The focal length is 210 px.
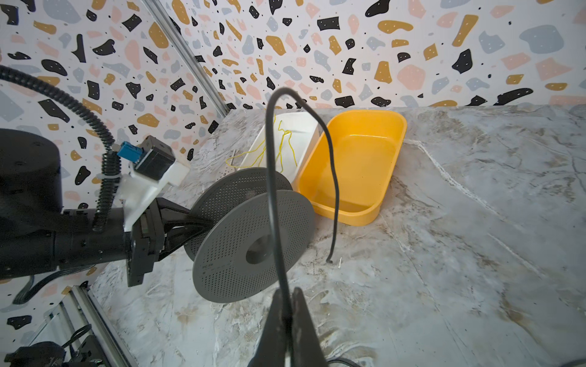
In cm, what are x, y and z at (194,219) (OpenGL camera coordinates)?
(-12.9, -4.9, -28.2)

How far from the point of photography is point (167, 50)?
693 millimetres

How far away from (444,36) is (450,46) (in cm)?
2.2

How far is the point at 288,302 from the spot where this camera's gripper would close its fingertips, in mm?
14

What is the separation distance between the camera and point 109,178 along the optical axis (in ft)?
0.612

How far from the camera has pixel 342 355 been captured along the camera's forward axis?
287mm

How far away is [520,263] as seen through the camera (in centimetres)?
27.4

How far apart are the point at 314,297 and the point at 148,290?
40.1 centimetres

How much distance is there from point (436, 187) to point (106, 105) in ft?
2.797

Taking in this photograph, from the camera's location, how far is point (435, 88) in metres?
0.472

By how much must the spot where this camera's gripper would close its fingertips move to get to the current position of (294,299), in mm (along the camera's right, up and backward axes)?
(4, 5, 10)

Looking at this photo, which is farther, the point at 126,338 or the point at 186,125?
the point at 186,125

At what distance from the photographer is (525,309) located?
0.820 feet

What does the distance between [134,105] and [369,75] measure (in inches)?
27.61

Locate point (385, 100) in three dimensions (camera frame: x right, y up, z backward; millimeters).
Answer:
(259, 201, -546)

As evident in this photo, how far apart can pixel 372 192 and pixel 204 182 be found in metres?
0.487

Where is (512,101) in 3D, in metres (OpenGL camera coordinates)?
(0.459, 0.153, -0.420)

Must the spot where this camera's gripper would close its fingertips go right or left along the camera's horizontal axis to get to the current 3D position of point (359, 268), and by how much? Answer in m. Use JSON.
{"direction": "right", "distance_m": 0.120}

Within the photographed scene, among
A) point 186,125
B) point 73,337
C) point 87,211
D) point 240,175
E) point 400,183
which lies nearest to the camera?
point 87,211

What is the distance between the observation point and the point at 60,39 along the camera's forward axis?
0.510m

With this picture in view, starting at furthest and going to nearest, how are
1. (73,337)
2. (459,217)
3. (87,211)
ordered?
1. (73,337)
2. (459,217)
3. (87,211)

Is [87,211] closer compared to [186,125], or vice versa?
[87,211]

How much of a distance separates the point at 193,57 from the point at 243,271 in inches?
29.31

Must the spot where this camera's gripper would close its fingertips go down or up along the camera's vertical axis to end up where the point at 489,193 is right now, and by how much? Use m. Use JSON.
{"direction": "up", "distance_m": 0.033}

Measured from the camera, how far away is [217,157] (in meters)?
0.695

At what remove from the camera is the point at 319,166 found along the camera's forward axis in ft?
1.536

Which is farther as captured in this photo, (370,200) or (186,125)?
(186,125)
